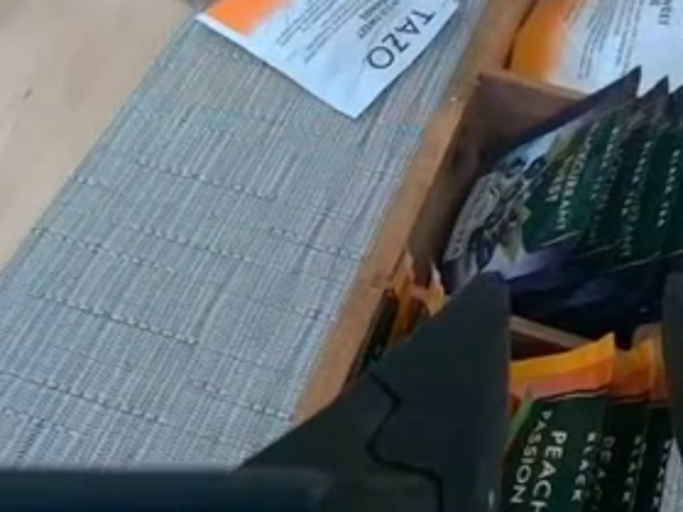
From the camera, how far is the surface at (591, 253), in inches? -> 7.5 inches or so.
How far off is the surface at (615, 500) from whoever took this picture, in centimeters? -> Around 15.5 centimeters.
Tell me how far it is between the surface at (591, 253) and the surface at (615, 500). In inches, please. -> The distance is about 2.4 inches.
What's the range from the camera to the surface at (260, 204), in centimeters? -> Approximately 28.4 centimeters.
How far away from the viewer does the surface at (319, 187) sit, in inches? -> Its depth is about 11.2 inches.
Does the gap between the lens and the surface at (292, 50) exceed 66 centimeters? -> no
